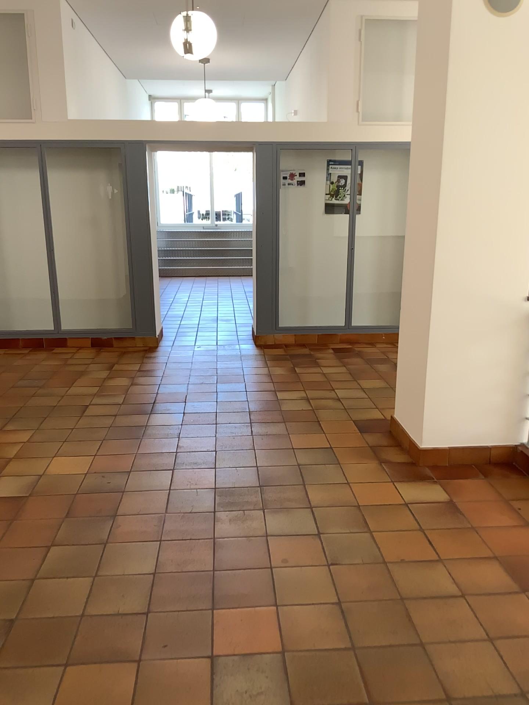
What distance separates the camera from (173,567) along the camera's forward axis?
254 cm

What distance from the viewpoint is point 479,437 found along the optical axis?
11.7ft

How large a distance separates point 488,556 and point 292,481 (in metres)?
1.11

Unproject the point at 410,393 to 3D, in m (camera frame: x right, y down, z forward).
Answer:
(0.93, 0.31, 3.71)

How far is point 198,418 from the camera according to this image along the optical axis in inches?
167

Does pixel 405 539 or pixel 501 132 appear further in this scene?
pixel 501 132

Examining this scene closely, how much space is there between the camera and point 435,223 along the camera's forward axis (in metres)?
3.23

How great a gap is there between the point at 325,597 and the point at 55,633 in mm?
1038

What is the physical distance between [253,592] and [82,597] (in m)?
0.69

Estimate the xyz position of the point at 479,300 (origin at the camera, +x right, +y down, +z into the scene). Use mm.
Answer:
(1239, -256, 3354)

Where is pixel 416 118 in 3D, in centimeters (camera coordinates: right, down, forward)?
(88, -130, 337)

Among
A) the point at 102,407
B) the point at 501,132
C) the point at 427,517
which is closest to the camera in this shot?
the point at 427,517

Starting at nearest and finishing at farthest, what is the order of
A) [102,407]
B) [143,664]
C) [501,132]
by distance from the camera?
[143,664]
[501,132]
[102,407]

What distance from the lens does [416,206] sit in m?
3.34

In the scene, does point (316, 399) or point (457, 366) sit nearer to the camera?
point (457, 366)

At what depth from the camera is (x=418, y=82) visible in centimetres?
335

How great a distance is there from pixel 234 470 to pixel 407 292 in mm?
1502

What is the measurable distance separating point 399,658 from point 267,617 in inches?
19.9

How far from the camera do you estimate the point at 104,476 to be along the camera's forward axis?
336cm

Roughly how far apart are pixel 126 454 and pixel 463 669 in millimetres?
2286

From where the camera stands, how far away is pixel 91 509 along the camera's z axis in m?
3.01

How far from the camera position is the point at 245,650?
209cm

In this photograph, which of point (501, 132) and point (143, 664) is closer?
point (143, 664)
